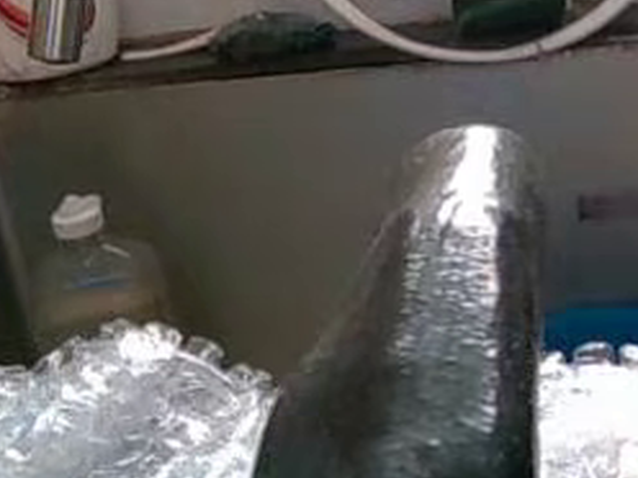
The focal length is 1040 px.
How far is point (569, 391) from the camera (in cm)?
17.7
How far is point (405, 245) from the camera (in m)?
0.08
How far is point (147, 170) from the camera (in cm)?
63.7
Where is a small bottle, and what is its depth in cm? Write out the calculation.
Position in the image: (99, 278)
Edges: (35, 279), (152, 249)
Size in pixels = sqrt((152 - 35)**2 + (279 - 249)**2) = 121 px
Actual size ~ 6.9 cm
Depth = focal length * actual size / size in pixels = 1040 * 6.9 / 121 = 59.3 cm
